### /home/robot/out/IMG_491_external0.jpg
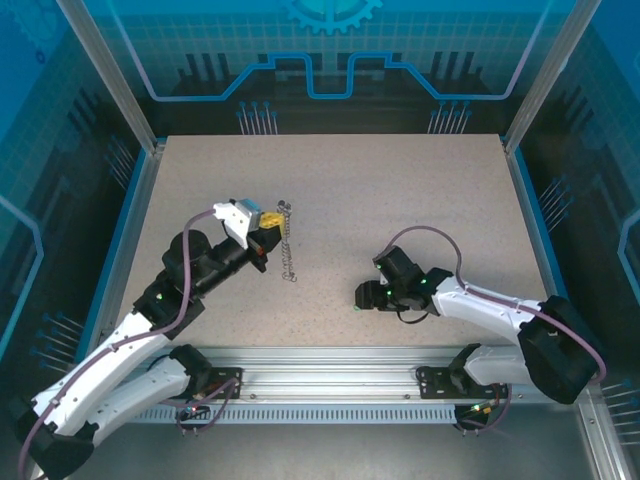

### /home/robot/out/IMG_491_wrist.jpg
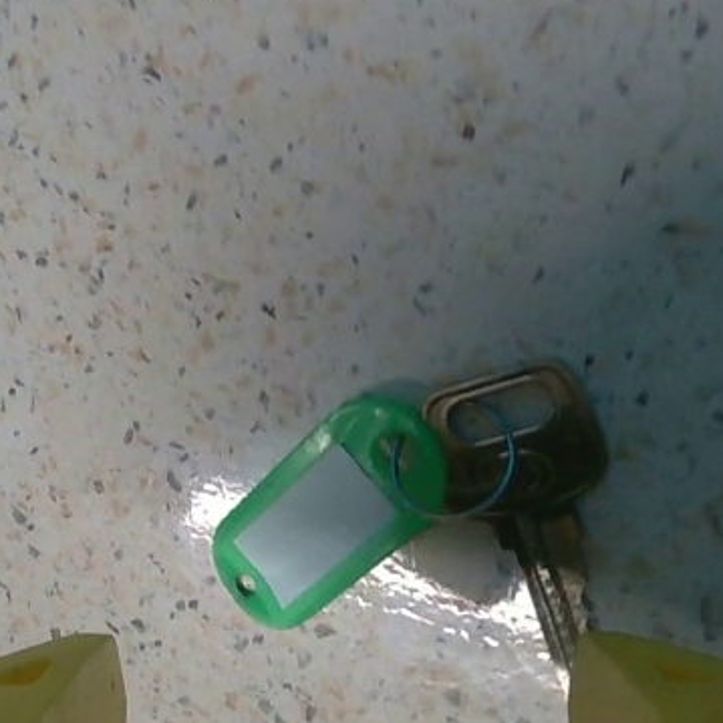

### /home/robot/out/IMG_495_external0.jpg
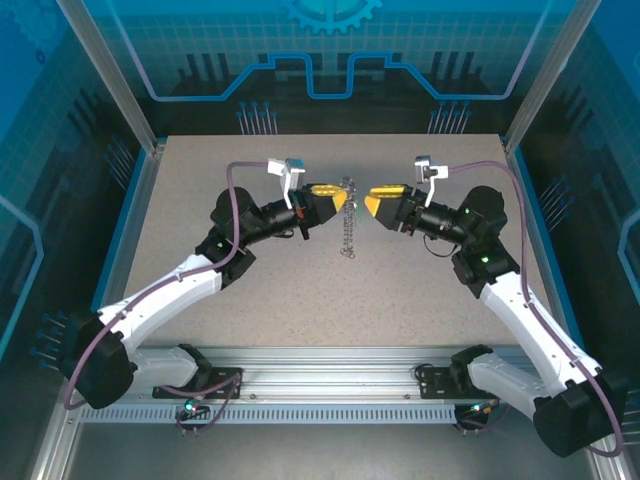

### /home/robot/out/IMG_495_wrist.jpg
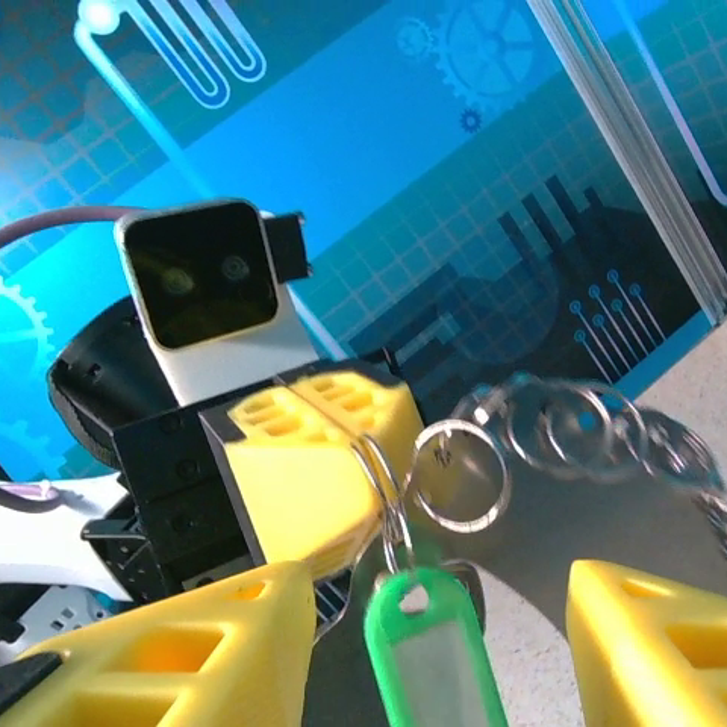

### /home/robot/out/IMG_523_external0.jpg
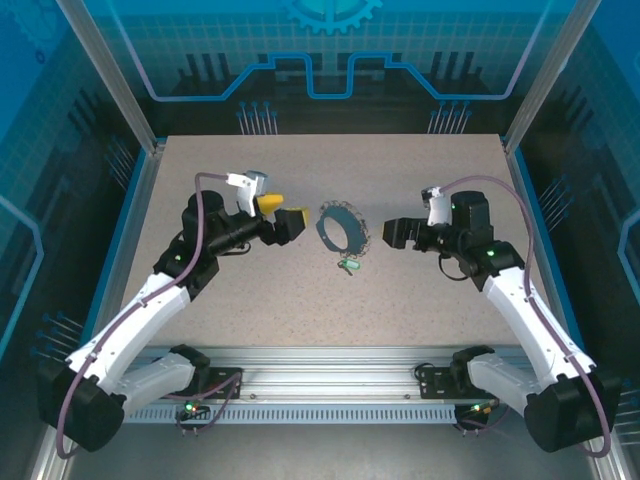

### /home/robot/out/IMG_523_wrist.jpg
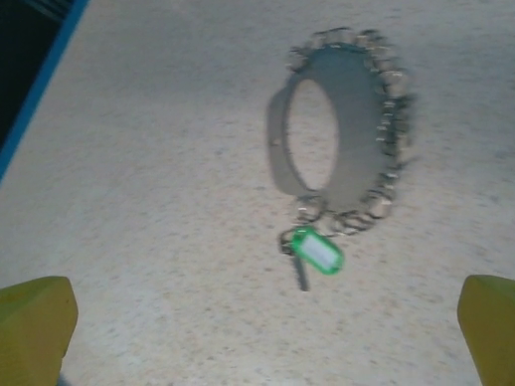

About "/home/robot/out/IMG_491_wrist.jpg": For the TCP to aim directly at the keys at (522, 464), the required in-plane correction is 1.0 inches to the right and 0.5 inches up.
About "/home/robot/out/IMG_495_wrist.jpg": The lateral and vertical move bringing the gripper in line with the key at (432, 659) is 0.0 inches to the left and 1.6 inches down.
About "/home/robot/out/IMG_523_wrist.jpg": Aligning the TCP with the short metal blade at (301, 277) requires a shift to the right.
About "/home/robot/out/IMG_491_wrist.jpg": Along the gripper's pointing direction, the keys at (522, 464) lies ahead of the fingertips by 1.0 inches.
